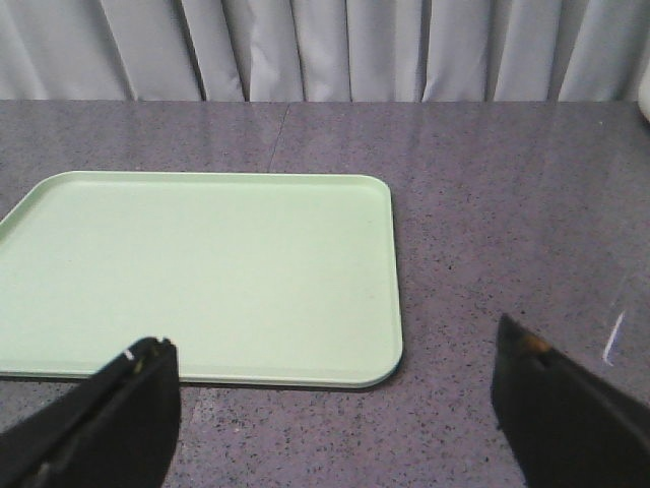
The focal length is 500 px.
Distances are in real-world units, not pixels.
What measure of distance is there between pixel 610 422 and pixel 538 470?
26 mm

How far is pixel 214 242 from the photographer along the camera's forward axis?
0.465 meters

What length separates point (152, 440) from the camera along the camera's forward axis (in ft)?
0.334

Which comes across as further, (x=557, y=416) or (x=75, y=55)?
(x=75, y=55)

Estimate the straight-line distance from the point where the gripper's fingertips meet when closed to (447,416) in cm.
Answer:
23.8

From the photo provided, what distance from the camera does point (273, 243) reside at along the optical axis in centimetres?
46.4

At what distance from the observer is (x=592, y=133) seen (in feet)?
2.060

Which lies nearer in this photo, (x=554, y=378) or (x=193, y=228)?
(x=554, y=378)

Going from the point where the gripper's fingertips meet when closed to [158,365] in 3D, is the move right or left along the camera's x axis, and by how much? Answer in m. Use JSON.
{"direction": "left", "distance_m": 0.037}

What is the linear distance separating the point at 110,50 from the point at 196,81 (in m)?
0.125

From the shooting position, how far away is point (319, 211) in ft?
1.650

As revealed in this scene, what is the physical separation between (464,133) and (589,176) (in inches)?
6.13

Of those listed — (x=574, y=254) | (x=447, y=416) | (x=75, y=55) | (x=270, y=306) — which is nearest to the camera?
(x=447, y=416)

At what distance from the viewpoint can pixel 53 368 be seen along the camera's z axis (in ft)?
1.165

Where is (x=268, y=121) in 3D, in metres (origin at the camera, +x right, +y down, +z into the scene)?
(-0.073, -0.152, 0.686)

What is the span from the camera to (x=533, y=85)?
0.697 m

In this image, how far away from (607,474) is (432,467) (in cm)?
25.1

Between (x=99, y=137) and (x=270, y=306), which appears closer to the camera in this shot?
(x=270, y=306)

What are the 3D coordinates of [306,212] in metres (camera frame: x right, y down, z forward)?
(-0.016, -0.019, 0.502)

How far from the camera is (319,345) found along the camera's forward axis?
36.9 centimetres

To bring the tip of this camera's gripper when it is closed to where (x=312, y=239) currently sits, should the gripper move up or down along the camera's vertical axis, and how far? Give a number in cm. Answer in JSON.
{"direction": "up", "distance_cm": 2.5}

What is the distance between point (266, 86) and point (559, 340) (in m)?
0.530

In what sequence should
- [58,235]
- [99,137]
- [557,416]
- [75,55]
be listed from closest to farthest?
1. [557,416]
2. [58,235]
3. [99,137]
4. [75,55]

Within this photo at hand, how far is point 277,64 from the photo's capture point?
0.712 meters

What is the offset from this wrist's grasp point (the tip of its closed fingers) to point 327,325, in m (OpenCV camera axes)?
(0.001, 0.040, 0.268)

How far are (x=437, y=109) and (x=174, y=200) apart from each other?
15.23 inches

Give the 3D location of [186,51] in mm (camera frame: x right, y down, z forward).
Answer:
(-191, -255, 711)
